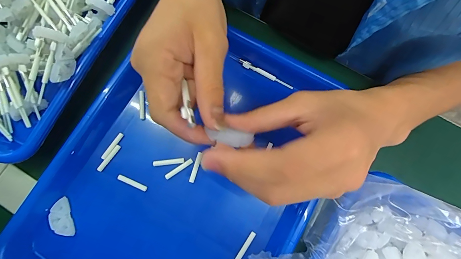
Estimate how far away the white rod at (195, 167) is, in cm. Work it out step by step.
Opposite edges: (200, 152), (191, 182)
True span ~ 3.5 cm
Span in pixels = sqrt((200 - 191)**2 + (182 - 152)**2) = 31 px
Focal length ~ 260 px
Distance = focal length * true span / span in pixels = 260 * 3.5 / 31 = 29.4 cm
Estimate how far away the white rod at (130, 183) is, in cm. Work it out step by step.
Opposite edges: (117, 176), (147, 189)
True span ~ 3.5 cm
Span in pixels = sqrt((147 - 117)**2 + (189 - 176)**2) = 33 px
Distance = focal length * true span / span in pixels = 260 * 3.5 / 33 = 27.6 cm
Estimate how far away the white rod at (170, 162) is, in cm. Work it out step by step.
Opposite edges: (152, 164), (184, 160)
True span ~ 3.5 cm
Span in pixels = sqrt((184 - 152)**2 + (164 - 160)**2) = 32 px
Distance = focal length * true span / span in pixels = 260 * 3.5 / 32 = 28.4 cm
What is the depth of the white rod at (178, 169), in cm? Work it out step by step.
Opposite edges: (165, 178), (192, 160)
True span ~ 3.5 cm
Span in pixels = sqrt((192 - 165)**2 + (178 - 160)**2) = 32 px
Distance = focal length * true span / span in pixels = 260 * 3.5 / 32 = 28.4 cm
